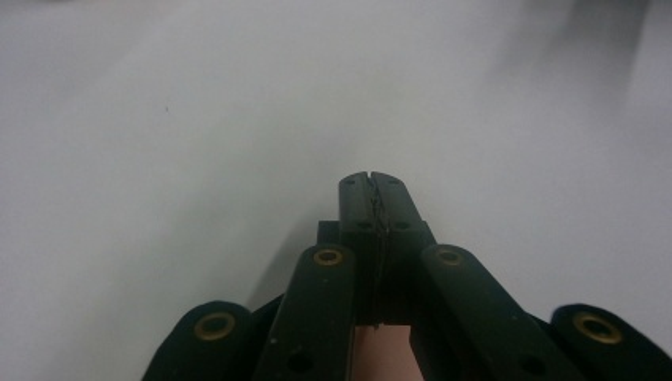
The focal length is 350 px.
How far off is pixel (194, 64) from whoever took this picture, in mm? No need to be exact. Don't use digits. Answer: one hundred sixty-six millimetres
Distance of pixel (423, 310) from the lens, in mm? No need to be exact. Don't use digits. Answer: seventy-three millimetres
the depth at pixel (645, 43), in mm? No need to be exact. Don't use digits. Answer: one hundred eighty-nine millimetres
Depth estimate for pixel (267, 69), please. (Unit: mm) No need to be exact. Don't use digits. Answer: one hundred sixty-seven millimetres
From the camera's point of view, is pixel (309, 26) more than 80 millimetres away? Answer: yes
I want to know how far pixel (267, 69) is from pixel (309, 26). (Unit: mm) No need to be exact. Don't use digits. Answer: thirty-seven millimetres
